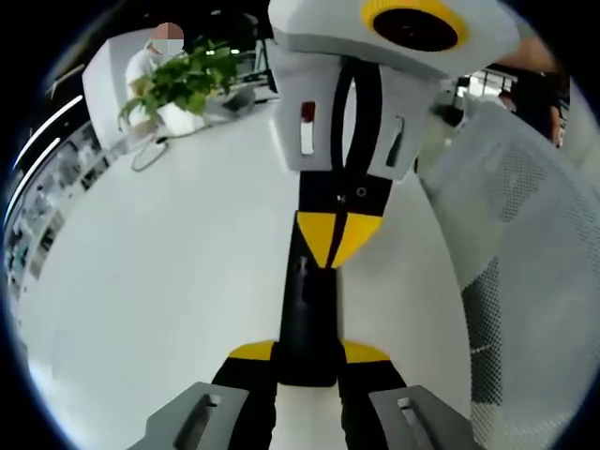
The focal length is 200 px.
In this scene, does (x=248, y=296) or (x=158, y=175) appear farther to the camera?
(x=158, y=175)

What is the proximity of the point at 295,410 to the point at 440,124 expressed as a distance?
3340mm

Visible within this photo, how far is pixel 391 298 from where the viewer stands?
13.9 centimetres

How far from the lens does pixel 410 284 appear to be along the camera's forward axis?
14.4cm

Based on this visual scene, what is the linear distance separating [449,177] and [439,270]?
0.562 ft

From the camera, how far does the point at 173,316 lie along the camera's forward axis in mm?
135

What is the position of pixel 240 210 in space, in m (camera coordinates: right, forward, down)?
(-0.078, 0.210, -0.036)

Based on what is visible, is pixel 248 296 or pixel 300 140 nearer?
pixel 300 140

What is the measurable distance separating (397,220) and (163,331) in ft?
0.806

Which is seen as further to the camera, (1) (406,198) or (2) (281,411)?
(1) (406,198)

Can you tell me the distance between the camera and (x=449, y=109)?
2.043 m

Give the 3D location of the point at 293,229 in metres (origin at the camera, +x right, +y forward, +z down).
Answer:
(-0.014, 0.173, -0.012)

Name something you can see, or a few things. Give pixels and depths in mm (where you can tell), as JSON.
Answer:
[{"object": "slim black remote control", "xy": [309, 300], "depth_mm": 132}, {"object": "looped cable", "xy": [145, 155]}, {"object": "white table", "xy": [160, 282], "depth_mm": 156}, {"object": "white mesh chair", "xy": [525, 235]}, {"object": "person", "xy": [151, 61]}, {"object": "potted green plant", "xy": [183, 79]}]

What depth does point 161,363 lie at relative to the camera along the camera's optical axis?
0.107m

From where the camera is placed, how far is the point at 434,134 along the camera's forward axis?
192.0 centimetres

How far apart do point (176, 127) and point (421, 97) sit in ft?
2.171

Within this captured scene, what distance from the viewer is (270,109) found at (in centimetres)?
51.7

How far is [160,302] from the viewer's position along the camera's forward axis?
14.2 centimetres
